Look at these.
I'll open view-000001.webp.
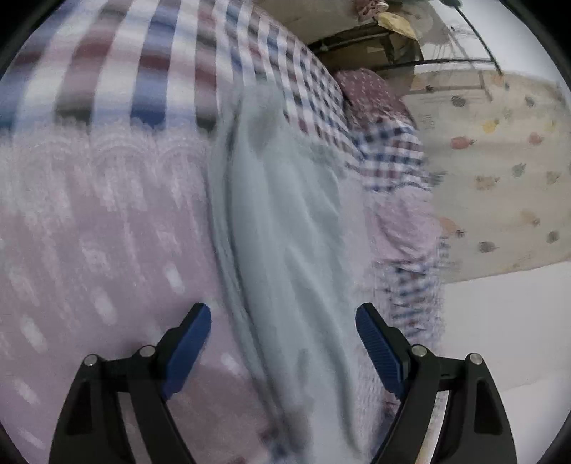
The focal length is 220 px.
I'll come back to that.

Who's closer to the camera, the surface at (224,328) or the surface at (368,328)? Pretty sure it's the surface at (368,328).
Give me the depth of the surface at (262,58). Its depth is about 20.6 cm.
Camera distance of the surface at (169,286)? 10.3 cm from the camera.
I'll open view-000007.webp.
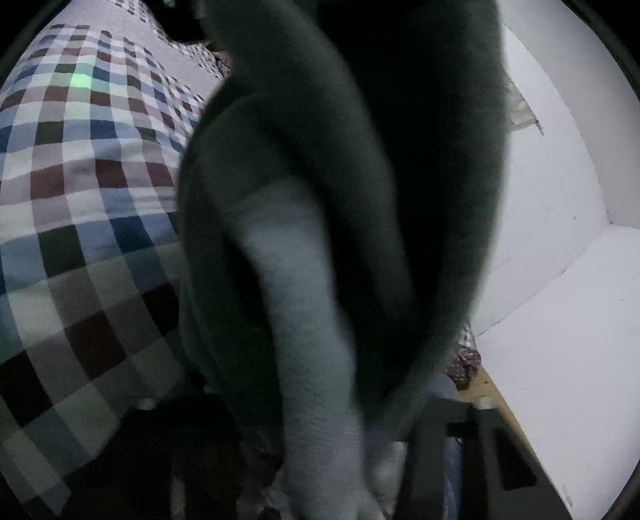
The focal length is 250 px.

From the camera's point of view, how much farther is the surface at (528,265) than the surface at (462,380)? by 18.7 cm
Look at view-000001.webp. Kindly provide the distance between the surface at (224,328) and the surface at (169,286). Straight line: 4.8 cm.
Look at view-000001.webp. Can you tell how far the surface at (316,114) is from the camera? The camera is 33.3 cm from the surface at (316,114).
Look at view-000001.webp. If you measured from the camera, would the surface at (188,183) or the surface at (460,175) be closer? Should be the surface at (188,183).
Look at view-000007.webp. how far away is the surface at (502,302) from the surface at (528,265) My estimate is 33.0 cm.
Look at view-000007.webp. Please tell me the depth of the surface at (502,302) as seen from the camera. About 129.8 cm.
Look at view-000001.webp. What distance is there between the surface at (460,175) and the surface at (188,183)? roughly 125.8 cm
